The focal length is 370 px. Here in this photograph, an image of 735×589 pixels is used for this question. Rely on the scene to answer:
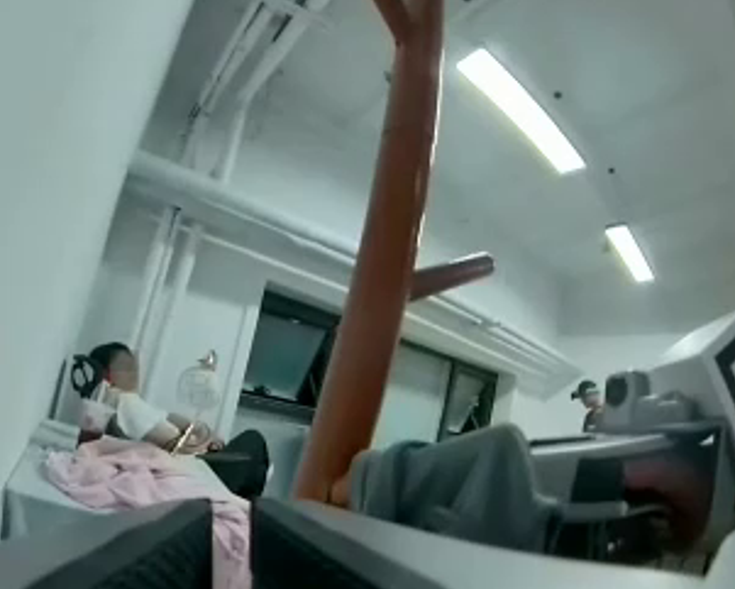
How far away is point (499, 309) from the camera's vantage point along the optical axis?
3941 mm

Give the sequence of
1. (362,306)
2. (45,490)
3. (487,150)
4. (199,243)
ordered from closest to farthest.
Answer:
(362,306), (45,490), (199,243), (487,150)

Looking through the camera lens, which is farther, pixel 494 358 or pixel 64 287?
pixel 494 358

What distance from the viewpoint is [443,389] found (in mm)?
3938

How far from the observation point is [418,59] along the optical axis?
23.7cm

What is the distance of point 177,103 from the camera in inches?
77.01

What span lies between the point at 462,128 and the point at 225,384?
2554 millimetres

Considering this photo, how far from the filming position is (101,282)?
1.668 m

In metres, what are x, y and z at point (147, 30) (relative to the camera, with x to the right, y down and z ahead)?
(-0.392, -0.558, 0.574)

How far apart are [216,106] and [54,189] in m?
2.003

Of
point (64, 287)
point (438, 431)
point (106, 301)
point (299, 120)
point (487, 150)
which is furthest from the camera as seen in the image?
point (438, 431)

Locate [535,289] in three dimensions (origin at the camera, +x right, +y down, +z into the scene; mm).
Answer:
(1968, -70, 4495)

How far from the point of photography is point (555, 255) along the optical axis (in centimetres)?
454.2

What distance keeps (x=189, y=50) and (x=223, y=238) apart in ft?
4.210

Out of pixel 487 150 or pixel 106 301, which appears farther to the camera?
pixel 487 150

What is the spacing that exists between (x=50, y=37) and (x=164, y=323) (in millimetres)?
1835

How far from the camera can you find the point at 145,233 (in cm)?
185.3

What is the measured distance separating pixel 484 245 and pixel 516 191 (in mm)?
602

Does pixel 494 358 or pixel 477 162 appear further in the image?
pixel 494 358

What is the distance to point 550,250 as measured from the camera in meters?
4.443

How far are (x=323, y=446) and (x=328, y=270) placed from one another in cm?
238.3

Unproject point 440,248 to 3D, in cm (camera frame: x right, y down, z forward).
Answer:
(64.7, -40.4, 341.7)

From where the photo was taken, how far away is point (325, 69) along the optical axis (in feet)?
7.749
